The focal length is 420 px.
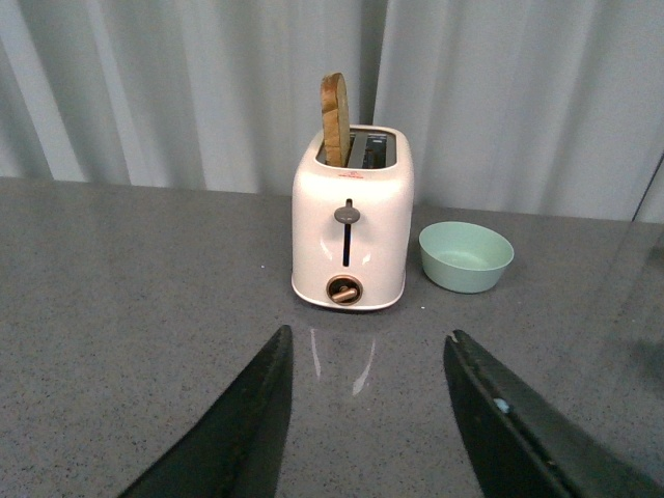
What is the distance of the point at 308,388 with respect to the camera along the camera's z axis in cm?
39.0

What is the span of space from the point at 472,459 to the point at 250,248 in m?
0.543

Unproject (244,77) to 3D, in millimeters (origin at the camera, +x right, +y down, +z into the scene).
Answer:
(-140, -286, 665)

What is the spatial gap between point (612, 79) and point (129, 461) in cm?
75.9

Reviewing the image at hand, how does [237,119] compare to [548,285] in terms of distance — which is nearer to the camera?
[548,285]

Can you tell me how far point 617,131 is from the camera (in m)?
0.637

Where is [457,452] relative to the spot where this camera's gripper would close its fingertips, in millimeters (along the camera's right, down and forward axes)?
(93, 140, 233)

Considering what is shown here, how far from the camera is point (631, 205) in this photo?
2.302ft

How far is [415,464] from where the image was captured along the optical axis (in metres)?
0.325

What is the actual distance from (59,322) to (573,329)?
58.2 cm

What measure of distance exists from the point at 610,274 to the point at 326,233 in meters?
0.421

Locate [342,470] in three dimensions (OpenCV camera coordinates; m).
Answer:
(0.009, 0.168, 0.321)

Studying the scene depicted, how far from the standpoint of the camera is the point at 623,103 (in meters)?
0.615

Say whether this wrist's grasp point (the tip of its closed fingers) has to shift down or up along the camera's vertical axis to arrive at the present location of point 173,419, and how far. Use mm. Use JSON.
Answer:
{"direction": "down", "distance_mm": 121}

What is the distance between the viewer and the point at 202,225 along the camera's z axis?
66.7 centimetres

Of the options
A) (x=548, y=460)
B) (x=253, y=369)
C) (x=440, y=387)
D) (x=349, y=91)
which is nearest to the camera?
(x=548, y=460)

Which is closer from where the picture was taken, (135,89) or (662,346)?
(662,346)

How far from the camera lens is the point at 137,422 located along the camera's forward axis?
0.353m

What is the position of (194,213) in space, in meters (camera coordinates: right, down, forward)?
(-0.233, -0.071, 0.705)

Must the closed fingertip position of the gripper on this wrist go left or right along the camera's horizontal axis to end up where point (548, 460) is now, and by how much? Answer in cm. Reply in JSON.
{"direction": "right", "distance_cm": 2.4}

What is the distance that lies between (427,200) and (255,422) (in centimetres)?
71.6

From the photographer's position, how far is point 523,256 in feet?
1.988

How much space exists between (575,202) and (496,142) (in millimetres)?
185

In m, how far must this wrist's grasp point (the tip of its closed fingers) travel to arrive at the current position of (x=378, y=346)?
0.348

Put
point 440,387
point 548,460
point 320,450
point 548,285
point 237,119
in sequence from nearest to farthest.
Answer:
point 548,460 < point 320,450 < point 440,387 < point 548,285 < point 237,119

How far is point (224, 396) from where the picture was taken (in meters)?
0.075

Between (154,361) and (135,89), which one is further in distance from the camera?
(135,89)
